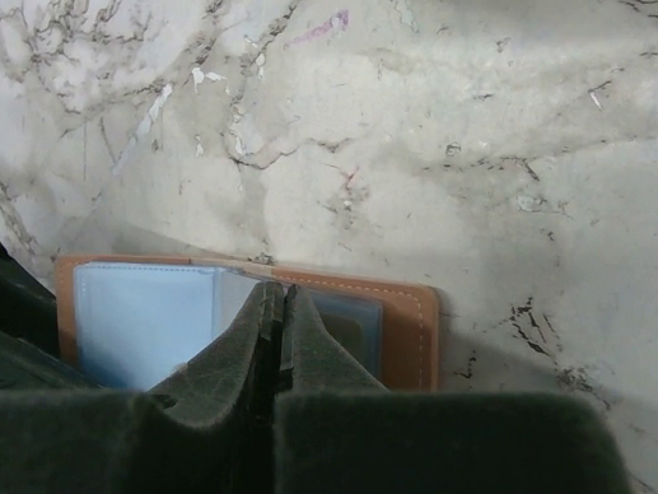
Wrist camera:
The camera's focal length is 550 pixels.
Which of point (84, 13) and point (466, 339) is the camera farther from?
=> point (84, 13)
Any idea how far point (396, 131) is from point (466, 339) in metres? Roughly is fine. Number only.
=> 0.06
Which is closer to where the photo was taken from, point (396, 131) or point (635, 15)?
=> point (635, 15)
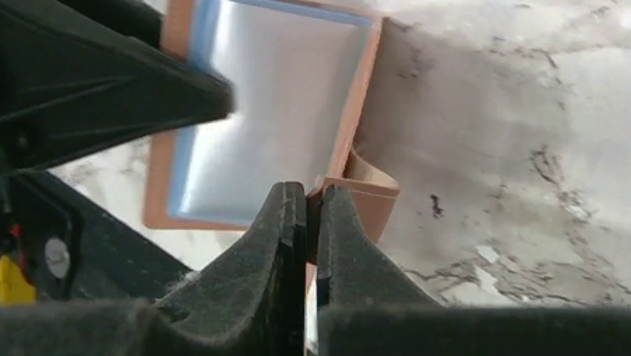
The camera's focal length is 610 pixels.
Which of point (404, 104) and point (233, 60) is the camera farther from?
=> point (404, 104)
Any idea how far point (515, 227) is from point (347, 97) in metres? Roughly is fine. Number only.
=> 0.08
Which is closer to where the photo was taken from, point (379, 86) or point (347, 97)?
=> point (347, 97)
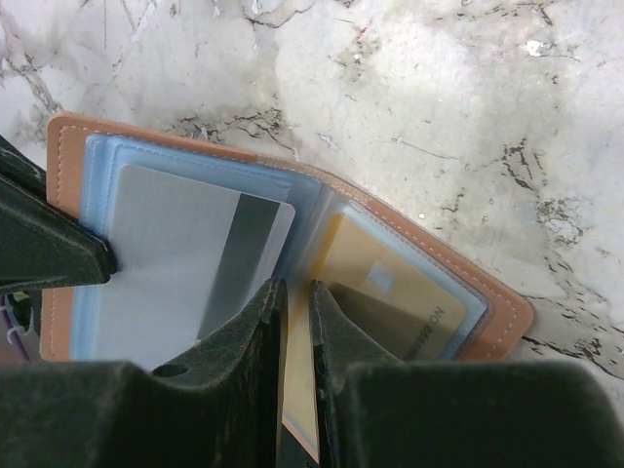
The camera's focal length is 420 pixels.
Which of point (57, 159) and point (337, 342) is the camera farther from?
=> point (57, 159)
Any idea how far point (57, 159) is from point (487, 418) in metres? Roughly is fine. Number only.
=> 0.13
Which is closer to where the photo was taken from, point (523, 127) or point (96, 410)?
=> point (96, 410)
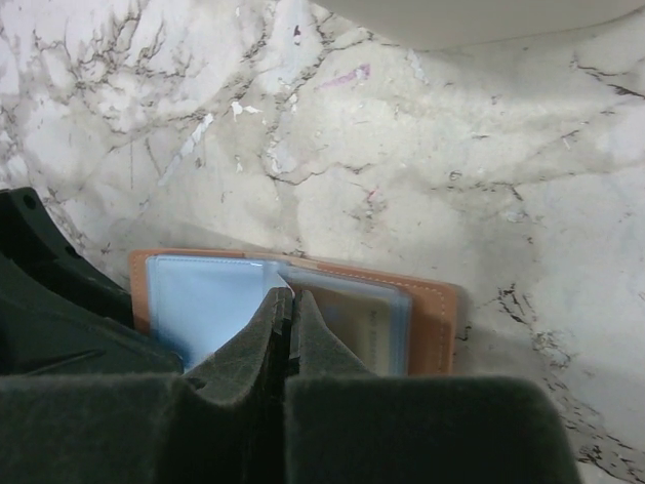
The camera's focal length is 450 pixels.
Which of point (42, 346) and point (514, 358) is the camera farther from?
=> point (42, 346)
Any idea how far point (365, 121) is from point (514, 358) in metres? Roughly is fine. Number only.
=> 0.10
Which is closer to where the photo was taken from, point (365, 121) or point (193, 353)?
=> point (365, 121)
